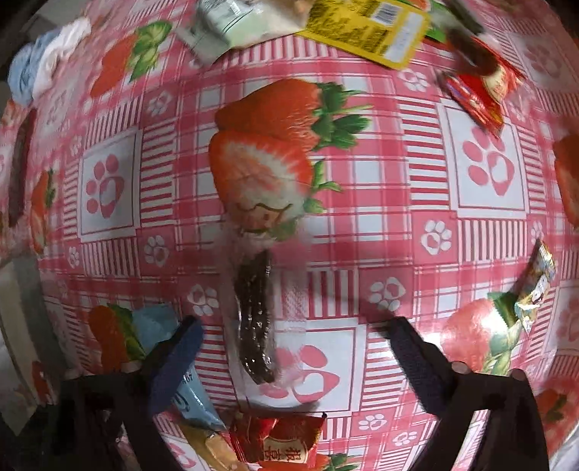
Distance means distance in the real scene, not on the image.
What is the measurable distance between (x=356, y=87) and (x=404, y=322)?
0.120 meters

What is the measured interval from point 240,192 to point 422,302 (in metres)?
0.110

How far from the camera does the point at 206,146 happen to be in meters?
0.114

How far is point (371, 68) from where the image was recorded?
102 mm

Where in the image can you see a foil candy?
(537,284)

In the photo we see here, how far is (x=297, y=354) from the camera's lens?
115 mm

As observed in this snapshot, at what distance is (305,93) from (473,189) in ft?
0.346

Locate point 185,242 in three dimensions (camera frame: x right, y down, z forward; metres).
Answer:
(-0.056, 0.003, 0.118)

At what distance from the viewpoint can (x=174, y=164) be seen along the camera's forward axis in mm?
116

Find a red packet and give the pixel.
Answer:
(476, 89)

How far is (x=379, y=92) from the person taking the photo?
10.3cm

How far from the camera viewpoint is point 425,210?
10.5cm

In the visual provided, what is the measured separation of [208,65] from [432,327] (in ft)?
0.665

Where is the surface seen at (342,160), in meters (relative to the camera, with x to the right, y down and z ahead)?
(0.025, -0.036, 0.108)

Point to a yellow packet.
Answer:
(369, 23)

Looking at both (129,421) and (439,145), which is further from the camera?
(439,145)

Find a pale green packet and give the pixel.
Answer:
(231, 23)

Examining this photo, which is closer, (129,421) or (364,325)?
(129,421)

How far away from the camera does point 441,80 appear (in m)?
0.097

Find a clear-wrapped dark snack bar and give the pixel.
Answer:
(254,318)

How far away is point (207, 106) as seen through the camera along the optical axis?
113 millimetres
